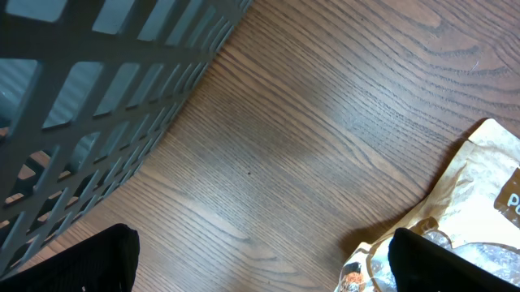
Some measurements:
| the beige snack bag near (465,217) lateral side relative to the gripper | right |
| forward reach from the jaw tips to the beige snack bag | 11.0 cm |
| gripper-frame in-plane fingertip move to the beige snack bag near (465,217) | right: 18.2 cm; down: 8.6 cm |
